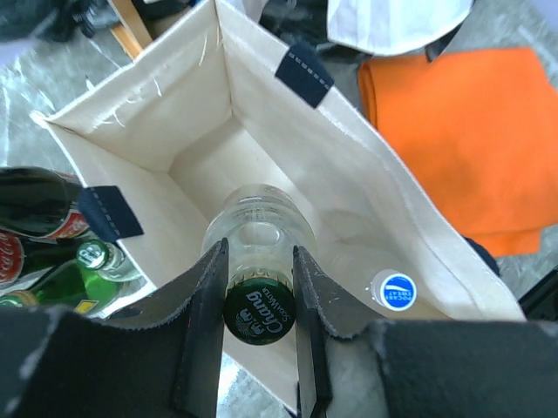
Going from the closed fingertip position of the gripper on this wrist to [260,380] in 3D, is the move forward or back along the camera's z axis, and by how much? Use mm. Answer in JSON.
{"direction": "forward", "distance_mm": 57}

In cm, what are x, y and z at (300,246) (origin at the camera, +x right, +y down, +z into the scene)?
(0.9, 1.5, 14.0)

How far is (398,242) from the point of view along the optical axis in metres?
0.295

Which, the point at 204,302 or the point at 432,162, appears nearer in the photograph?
the point at 204,302

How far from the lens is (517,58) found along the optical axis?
47.4 cm

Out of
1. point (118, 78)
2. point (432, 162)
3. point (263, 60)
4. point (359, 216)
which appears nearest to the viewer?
point (118, 78)

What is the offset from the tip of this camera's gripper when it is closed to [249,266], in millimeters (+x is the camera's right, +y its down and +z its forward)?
(-5, 3, -22)

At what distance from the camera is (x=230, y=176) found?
466 millimetres

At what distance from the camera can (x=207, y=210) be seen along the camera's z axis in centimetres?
46.1

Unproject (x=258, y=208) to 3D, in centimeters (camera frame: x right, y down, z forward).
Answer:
(-0.9, -0.1, 16.4)

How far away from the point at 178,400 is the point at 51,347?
4.5 centimetres

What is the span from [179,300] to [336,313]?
3.8 cm

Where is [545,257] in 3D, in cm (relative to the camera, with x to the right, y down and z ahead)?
(39.3, 6.8, 49.6)

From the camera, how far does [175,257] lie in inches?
10.10

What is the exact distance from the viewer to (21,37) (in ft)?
1.325

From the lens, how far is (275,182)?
469 mm

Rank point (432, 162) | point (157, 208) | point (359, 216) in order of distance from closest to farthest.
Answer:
point (157, 208), point (359, 216), point (432, 162)

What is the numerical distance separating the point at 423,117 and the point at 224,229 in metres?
0.390

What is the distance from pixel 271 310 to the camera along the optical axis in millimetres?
121

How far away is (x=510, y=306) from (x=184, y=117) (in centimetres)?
32.1

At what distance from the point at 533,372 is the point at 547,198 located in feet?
1.834

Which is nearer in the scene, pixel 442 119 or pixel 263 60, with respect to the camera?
pixel 263 60

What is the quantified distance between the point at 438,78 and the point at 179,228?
397 mm

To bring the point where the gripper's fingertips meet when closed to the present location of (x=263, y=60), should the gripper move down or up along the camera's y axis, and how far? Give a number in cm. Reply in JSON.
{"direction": "up", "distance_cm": 12.4}

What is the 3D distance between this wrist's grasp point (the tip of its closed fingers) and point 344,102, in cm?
12.5

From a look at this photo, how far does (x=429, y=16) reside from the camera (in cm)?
24.3

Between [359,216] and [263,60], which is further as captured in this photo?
[359,216]
